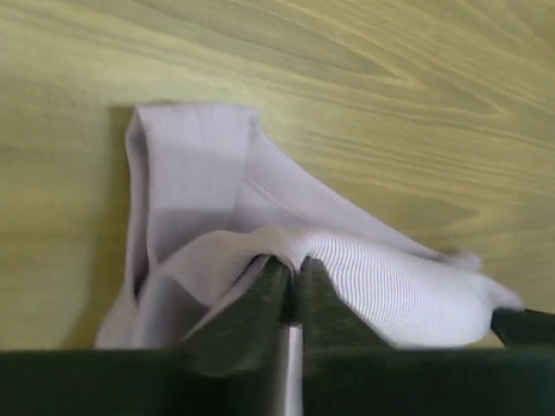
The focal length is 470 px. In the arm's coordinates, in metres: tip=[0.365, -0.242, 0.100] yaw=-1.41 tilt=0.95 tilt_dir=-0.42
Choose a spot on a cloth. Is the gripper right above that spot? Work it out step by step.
Cloth: at (223, 202)
Where the gripper would land: (208, 236)
Gap right in the picture ≈ 0.007 m
Gap up in the picture ≈ 0.014 m
Picture right, in the arm's axes = (cos(yaw), sin(yaw)) = (cos(-1.41), sin(-1.41)) = (0.160, -0.987)
Picture up, in the arm's axes = (-sin(yaw), cos(yaw)) = (0.987, 0.160)
Move = gap right × picture right + gap up × picture up = 0.007 × (0.160, -0.987) + 0.014 × (0.987, 0.160) = (0.015, -0.005) m
Goal = tip + move = (0.365, -0.242) + (0.015, -0.005) = (0.380, -0.247) m
Distance to move = √(0.015² + (-0.005)²) = 0.016 m
Lined up (within 0.02 m)? 0.016 < 0.02, so yes
